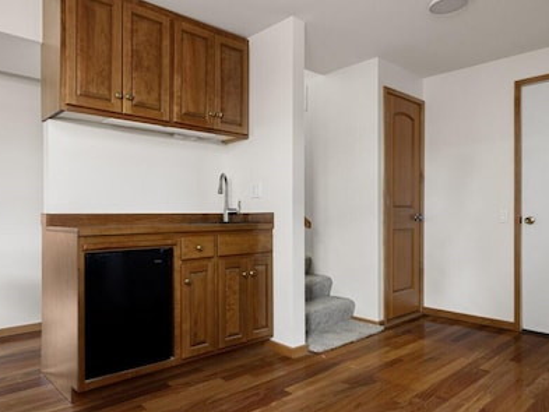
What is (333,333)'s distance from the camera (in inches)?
133

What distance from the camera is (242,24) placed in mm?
3017

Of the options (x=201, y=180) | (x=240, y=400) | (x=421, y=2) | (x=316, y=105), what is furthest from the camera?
(x=316, y=105)

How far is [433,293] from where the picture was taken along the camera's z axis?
4.13 meters

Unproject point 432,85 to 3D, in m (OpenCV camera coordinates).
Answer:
(1.64, -1.25, 4.22)

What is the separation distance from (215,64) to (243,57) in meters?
0.29

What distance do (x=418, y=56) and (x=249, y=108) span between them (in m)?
1.67

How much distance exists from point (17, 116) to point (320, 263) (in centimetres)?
314

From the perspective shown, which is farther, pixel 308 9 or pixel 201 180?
pixel 201 180

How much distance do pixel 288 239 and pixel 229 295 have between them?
57cm

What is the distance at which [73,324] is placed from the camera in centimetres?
218

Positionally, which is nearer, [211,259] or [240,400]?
[240,400]

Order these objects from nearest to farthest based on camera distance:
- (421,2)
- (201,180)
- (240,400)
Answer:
(240,400), (421,2), (201,180)

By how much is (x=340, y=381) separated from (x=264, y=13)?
2.51m

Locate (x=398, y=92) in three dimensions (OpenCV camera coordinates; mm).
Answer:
(1203, -1094, 3917)

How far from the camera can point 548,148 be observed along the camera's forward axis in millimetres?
3432

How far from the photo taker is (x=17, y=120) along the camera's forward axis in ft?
11.7

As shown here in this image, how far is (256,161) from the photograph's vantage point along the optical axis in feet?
10.5

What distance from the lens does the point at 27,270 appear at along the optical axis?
140 inches

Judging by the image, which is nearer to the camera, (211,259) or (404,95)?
(211,259)

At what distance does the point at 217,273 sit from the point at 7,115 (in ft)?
8.00

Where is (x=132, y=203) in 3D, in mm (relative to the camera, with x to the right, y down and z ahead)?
(-1063, -20, 2992)

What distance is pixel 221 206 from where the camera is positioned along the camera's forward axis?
3.47 metres
